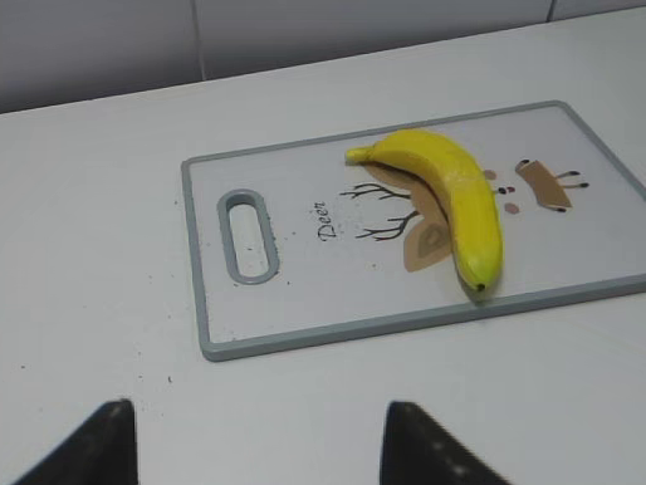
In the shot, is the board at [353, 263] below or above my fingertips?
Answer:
In the shot, the board at [353, 263] is above the fingertips.
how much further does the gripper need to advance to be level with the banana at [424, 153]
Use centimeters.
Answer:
Approx. 40.6 cm.
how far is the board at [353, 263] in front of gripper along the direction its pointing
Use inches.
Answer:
About 13.6 in.
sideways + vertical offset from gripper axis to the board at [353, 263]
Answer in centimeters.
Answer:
It's 7.6 cm to the right and 7.8 cm down in the gripper's frame.
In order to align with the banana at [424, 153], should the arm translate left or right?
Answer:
Hmm, right.
